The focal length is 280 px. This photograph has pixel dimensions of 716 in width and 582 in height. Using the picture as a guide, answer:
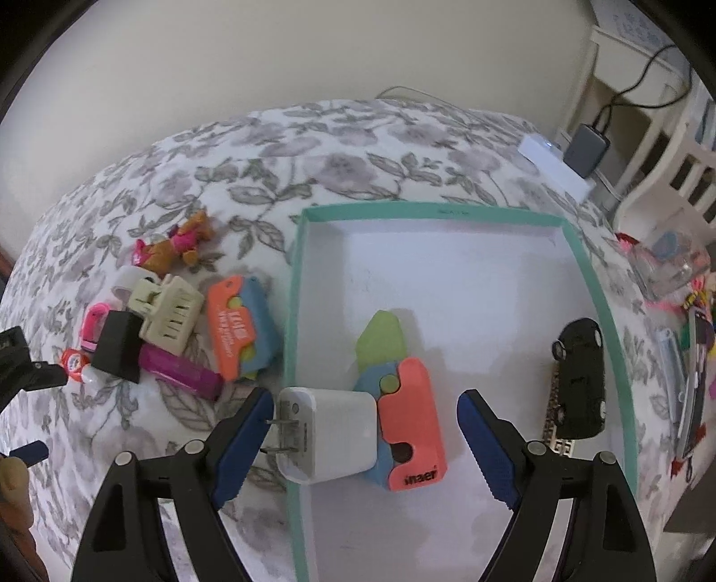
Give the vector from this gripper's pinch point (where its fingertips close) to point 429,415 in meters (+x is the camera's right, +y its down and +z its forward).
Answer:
(0.031, 0.012, -0.006)

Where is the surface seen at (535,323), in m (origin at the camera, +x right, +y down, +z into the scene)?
(0.127, 0.006, 0.174)

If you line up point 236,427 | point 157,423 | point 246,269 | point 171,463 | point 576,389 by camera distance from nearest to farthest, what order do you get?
point 171,463 → point 236,427 → point 576,389 → point 157,423 → point 246,269

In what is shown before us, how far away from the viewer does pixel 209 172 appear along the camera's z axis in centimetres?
25.6

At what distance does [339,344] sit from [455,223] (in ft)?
0.423

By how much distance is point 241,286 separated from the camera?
16.8cm

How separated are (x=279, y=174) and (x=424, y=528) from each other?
316mm

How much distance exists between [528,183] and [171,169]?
0.456m

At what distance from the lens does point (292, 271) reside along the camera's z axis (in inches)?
6.31

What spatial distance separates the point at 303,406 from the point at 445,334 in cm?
10.5

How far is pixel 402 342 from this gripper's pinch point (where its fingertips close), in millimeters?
35

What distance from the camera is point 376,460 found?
11.9cm

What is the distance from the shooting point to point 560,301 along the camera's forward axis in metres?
0.182

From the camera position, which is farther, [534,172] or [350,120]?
[350,120]

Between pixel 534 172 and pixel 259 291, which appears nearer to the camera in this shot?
pixel 259 291

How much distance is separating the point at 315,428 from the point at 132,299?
15.1cm

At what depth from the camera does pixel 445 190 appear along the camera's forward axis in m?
0.235

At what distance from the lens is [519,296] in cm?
18.3

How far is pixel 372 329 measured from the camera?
0.153 metres

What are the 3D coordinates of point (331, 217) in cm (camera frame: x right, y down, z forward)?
(-2.3, -7.1, 19.0)

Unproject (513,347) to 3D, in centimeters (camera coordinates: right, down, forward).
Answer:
(10.2, 2.2, 16.7)

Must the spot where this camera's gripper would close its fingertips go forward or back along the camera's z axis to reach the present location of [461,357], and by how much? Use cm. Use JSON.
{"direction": "forward", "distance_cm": 3.5}

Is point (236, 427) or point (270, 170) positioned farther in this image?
point (270, 170)

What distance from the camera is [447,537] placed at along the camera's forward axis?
11.6 cm

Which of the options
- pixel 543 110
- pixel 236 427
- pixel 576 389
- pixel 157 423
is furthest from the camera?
pixel 543 110

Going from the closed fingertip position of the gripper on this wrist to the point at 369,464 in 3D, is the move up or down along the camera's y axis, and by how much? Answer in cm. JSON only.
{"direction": "down", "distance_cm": 3.3}

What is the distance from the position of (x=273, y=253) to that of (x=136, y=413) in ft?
0.553
